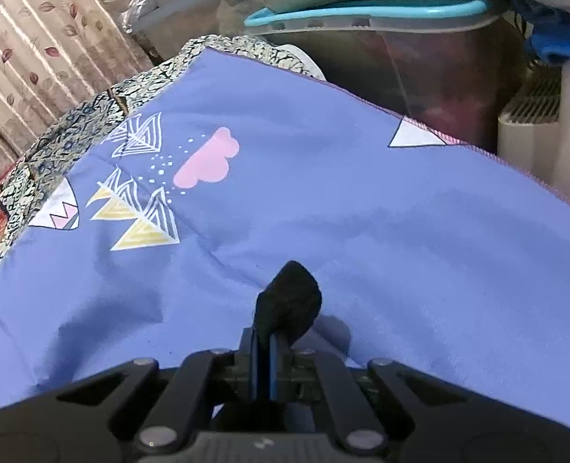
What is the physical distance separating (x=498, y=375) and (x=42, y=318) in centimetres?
31.5

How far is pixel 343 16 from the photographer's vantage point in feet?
1.00

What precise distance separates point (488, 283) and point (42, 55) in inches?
36.82

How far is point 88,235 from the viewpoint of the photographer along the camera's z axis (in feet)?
0.85

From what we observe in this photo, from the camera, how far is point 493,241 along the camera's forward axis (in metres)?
0.18

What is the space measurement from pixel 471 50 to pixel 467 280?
229mm

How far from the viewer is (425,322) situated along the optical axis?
0.17 meters

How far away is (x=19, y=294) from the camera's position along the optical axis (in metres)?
0.23

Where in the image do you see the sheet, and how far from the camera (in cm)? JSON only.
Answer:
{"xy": [410, 243], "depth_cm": 20.4}

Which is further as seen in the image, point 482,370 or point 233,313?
point 233,313

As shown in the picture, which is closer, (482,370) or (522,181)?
(482,370)

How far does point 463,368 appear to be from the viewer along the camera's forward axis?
0.15 meters

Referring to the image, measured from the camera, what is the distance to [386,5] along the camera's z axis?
0.895 feet

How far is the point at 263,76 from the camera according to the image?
0.981 ft

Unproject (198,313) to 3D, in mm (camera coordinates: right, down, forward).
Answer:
(-59, 55, 227)

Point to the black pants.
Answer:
(291, 301)

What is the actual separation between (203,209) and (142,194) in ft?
0.20

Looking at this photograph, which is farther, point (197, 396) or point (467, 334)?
point (467, 334)

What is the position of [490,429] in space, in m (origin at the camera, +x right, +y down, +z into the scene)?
(0.041, 0.038, 0.052)
